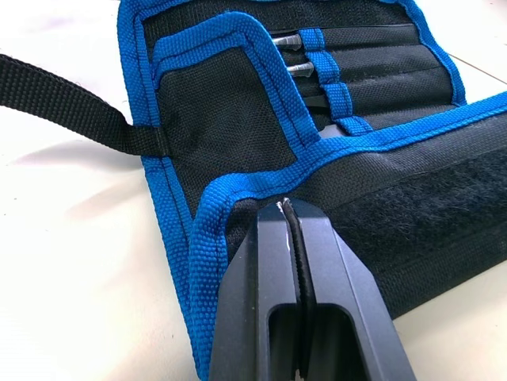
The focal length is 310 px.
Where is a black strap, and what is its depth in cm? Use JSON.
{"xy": [30, 90], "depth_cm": 9.9}
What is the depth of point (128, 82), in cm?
12.5
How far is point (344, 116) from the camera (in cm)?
13.6
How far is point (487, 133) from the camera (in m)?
0.125
